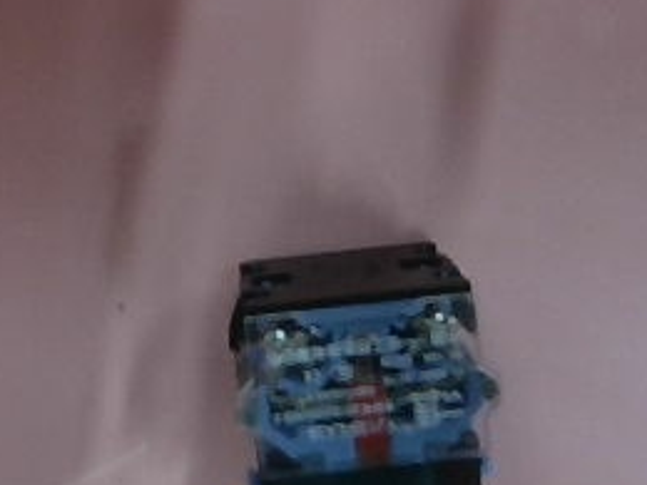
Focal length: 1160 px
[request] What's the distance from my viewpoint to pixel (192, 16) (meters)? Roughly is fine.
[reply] 0.18 meters, roughly.
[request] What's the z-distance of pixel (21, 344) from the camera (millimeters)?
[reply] Around 188 millimeters.
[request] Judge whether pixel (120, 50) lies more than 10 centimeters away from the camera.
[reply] yes
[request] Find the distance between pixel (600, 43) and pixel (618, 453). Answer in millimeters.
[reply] Roughly 69 millimeters.
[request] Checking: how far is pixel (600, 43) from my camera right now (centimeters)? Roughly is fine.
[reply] The camera is 19 centimeters from pixel (600, 43).
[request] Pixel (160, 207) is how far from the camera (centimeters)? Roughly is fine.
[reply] It's 19 centimeters away.
